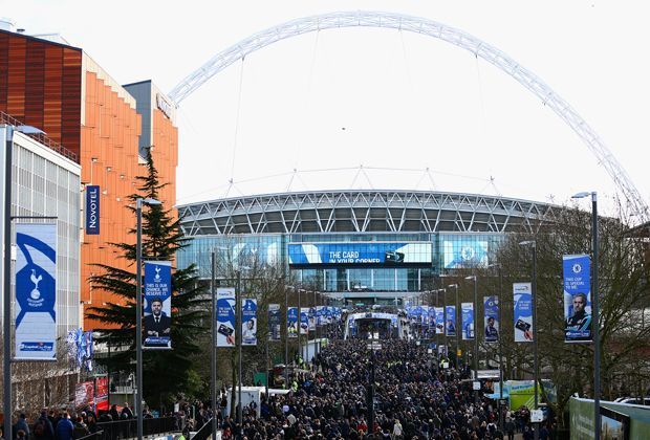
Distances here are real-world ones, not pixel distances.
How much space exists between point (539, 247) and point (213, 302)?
19347 mm

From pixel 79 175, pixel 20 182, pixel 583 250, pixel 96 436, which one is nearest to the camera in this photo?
pixel 96 436

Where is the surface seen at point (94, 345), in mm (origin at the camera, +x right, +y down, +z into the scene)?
(-16442, 8952, 76438)

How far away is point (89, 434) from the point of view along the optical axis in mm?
30016

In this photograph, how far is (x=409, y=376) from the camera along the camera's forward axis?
2896 inches

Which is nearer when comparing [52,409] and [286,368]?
[52,409]

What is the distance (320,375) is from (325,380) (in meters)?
4.46

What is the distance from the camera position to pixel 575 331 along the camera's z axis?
105 feet

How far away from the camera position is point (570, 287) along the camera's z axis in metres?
31.6

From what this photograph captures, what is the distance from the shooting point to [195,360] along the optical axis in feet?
212

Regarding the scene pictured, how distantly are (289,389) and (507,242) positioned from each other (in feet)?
76.6

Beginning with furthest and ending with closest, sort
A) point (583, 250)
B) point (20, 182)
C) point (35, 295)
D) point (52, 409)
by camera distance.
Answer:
point (20, 182), point (583, 250), point (52, 409), point (35, 295)

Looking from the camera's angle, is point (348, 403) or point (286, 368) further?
point (286, 368)

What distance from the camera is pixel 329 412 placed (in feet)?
154

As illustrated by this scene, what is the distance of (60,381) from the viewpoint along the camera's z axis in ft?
185

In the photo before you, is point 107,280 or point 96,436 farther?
point 107,280

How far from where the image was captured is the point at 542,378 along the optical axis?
2447 inches

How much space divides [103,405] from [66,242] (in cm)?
2250

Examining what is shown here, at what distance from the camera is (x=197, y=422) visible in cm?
4747

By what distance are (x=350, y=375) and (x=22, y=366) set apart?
32.2 metres

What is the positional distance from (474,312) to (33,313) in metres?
43.5

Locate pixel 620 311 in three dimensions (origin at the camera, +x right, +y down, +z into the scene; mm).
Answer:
(13225, 4111, 47938)

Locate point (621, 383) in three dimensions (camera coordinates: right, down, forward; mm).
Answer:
(15780, 8742, 57000)
